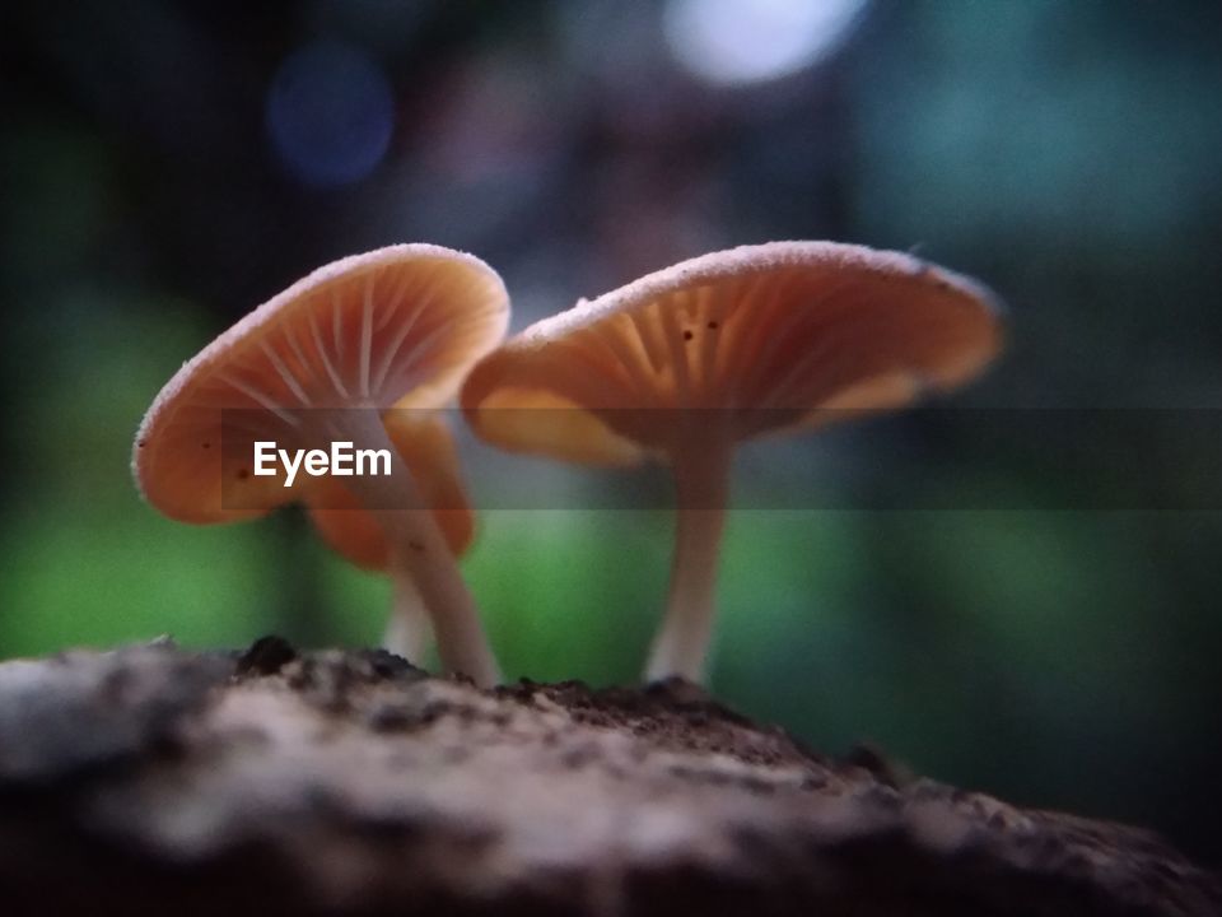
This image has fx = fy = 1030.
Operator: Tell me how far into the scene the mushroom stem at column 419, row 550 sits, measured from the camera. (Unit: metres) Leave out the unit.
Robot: 0.040
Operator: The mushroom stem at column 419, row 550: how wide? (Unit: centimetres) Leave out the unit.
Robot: 0.2
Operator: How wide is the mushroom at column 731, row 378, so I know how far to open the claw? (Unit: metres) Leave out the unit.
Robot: 0.020
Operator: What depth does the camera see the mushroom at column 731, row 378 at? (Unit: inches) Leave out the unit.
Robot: 1.7
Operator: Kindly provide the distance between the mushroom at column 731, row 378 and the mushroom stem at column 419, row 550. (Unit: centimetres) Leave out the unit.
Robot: 1.5
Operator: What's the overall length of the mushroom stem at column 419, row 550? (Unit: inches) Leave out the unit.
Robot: 0.5
